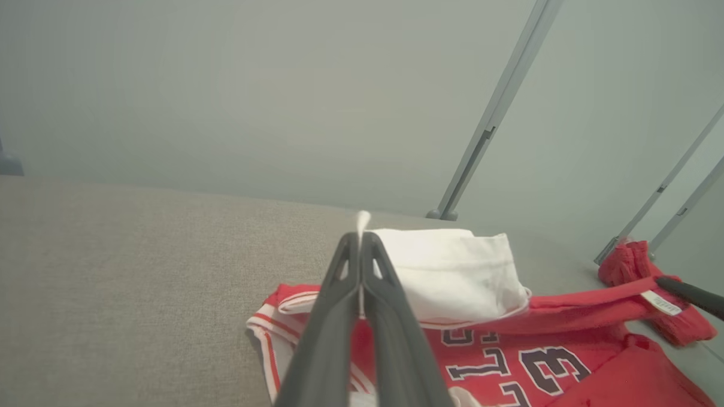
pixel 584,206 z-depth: 1.069 metres
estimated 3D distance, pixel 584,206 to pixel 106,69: 1.406 metres
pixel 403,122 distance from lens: 0.697 metres
